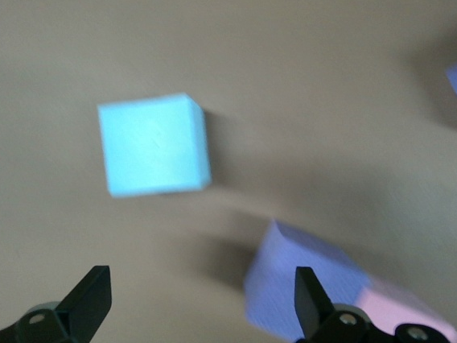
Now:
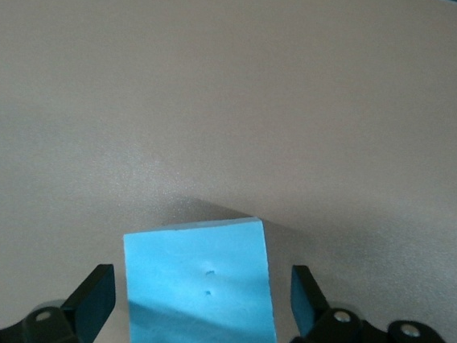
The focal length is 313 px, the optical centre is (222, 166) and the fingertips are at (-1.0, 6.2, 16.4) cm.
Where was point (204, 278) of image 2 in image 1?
[155, 137]
